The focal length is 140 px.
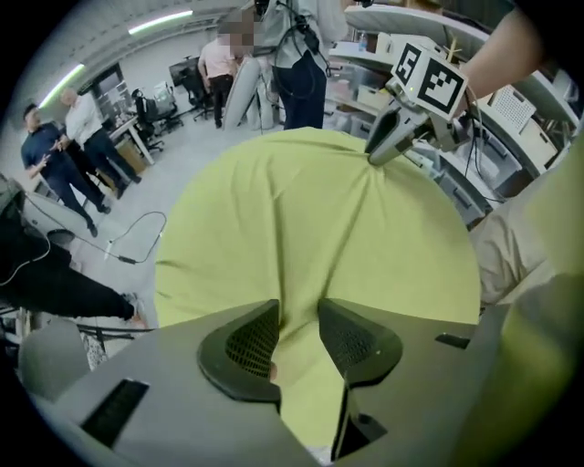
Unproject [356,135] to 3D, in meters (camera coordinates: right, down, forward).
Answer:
(0.550, -0.890, 1.044)

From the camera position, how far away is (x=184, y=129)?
6.540 ft

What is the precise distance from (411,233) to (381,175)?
11.0 centimetres

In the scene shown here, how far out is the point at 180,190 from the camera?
44.43 inches

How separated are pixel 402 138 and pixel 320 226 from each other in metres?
0.172

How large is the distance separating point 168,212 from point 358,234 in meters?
1.502

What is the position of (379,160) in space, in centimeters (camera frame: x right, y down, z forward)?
(13.8, -12.1, 19.2)

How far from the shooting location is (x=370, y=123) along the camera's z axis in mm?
875

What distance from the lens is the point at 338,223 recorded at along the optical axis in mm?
185

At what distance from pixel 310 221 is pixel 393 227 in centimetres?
12.6

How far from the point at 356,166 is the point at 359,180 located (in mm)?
29

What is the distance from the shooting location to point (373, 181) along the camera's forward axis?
0.207 m

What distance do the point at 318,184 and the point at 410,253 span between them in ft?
0.572

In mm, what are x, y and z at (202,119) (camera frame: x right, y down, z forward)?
(-2132, -2598, 2236)

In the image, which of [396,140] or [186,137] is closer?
[396,140]

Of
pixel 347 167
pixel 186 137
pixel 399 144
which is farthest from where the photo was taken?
pixel 186 137

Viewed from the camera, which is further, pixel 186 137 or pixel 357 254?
pixel 186 137

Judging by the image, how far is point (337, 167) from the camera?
21.4 cm

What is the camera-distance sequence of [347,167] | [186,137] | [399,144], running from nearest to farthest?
[399,144] → [347,167] → [186,137]

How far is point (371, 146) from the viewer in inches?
8.28

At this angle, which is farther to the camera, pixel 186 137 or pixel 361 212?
pixel 186 137

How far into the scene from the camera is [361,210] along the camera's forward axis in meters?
0.191

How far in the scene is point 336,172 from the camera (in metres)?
0.211
